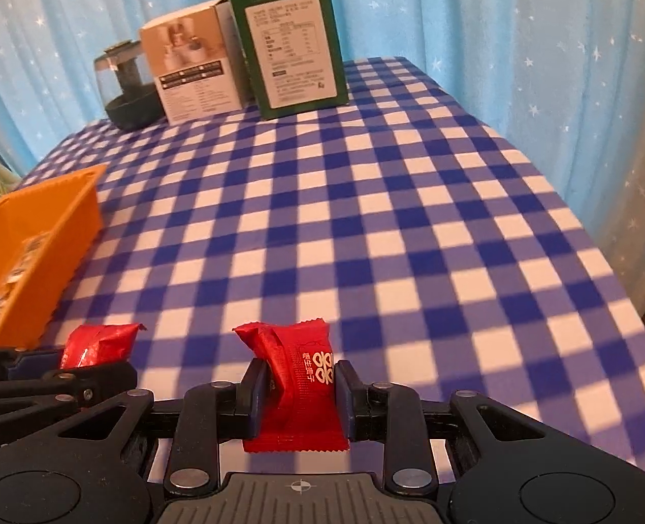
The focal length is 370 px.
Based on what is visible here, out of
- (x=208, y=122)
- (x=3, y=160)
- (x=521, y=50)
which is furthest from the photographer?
(x=3, y=160)

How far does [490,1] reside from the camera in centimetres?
57.4

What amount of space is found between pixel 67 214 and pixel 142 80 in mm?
420

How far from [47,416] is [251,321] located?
0.175 m

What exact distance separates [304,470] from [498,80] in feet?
2.699

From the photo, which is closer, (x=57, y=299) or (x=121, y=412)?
(x=121, y=412)

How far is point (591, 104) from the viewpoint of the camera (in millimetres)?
643

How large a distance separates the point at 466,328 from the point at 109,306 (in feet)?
0.936

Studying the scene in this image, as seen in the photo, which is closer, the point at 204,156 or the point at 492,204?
the point at 492,204

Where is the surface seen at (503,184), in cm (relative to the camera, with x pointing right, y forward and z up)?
(17.4, 33.2, 7.5)

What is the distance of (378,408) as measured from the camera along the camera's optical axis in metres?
0.096

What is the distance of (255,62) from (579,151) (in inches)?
29.76

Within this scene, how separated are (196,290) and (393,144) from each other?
0.258 meters

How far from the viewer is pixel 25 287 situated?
0.242 m

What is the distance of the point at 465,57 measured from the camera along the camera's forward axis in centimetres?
69.5

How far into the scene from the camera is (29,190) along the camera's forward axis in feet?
1.231

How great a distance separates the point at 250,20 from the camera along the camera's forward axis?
406 millimetres

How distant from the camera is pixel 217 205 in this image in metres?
0.375

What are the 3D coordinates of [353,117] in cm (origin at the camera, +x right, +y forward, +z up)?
(4.2, 46.6, 18.6)

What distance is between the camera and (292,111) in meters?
0.503

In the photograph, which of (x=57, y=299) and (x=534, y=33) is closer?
(x=57, y=299)

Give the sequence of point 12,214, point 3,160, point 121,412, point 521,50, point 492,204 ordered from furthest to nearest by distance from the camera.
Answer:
point 3,160
point 521,50
point 12,214
point 492,204
point 121,412

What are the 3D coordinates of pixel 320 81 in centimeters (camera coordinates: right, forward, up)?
(0.0, 47.7, 24.5)
